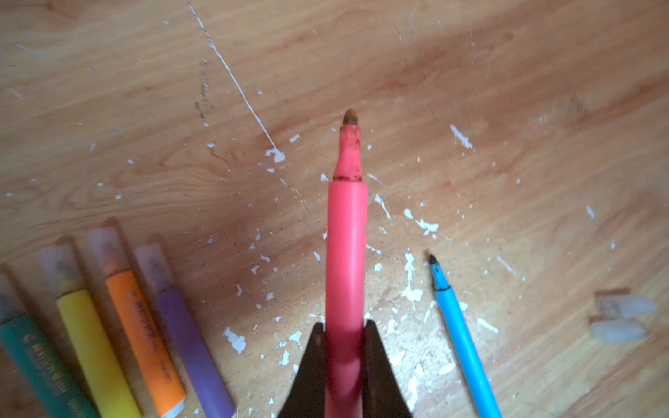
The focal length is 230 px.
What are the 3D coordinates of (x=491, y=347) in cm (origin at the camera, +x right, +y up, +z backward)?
(12.3, -11.2, -19.2)

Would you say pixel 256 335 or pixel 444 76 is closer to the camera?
pixel 256 335

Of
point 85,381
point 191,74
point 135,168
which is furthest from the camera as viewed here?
point 191,74

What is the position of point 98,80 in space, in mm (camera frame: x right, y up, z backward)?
(-212, 99, -205)

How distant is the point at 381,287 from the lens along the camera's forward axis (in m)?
0.193

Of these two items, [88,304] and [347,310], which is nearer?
[347,310]

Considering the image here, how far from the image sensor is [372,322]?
9.0 centimetres

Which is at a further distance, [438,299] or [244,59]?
[244,59]

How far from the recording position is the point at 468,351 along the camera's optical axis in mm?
177

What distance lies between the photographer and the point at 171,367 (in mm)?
164

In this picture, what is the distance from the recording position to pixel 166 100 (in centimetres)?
20.8

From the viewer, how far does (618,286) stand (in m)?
0.212

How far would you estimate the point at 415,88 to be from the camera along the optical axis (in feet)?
0.766

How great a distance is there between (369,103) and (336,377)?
20.7cm

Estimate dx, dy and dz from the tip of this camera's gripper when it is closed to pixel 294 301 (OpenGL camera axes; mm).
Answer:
(-35, -23, -91)

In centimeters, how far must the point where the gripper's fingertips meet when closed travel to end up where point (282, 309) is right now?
10.4

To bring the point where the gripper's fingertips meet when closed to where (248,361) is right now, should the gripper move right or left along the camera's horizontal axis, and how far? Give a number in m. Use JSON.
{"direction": "left", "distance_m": 0.067}

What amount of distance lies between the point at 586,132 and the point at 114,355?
0.453 meters

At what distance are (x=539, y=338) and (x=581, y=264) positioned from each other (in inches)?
3.01

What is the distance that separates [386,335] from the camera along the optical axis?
0.611 ft

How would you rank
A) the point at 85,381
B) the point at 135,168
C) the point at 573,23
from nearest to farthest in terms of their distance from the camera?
the point at 85,381
the point at 135,168
the point at 573,23

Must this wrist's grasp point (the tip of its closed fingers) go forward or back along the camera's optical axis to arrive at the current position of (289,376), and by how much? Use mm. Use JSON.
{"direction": "forward", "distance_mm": 81}

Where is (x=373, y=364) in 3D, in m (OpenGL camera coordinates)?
(0.010, -0.045, -0.069)

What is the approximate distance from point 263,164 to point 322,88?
0.088 meters

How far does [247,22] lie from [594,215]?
14.90 inches

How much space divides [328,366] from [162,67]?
0.870 ft

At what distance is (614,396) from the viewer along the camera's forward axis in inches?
7.59
